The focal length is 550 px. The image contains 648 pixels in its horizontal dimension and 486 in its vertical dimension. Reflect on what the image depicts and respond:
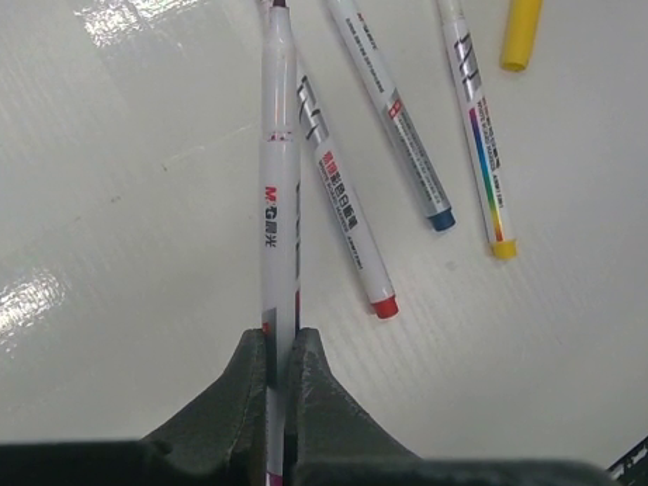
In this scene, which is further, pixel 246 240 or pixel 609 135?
pixel 609 135

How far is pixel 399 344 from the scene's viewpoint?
0.223m

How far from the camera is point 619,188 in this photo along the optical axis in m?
0.253

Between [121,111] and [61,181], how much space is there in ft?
0.105

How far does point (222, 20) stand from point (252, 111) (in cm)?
3.5

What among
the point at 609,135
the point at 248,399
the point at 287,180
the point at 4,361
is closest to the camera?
the point at 248,399

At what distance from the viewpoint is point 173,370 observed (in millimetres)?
197

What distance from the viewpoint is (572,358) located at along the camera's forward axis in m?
0.247

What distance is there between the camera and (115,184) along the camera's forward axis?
0.625ft

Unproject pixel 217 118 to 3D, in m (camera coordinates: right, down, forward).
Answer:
(-0.039, -0.046, 0.200)

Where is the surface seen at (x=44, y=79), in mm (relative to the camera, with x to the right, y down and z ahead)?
(-95, -56, 184)

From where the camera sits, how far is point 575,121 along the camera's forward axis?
246mm

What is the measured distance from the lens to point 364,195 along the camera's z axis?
217 millimetres

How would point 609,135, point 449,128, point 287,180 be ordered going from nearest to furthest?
point 287,180 < point 449,128 < point 609,135

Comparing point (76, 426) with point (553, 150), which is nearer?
point (76, 426)

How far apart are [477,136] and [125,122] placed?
0.447ft

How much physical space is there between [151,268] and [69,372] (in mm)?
45

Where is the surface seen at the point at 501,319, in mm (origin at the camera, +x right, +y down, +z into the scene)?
(76, 33, 236)

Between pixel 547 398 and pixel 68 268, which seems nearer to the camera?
pixel 68 268

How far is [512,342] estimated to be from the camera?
0.780 feet

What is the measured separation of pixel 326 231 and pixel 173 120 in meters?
0.070

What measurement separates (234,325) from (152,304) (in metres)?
0.030

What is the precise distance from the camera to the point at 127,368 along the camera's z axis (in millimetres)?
193
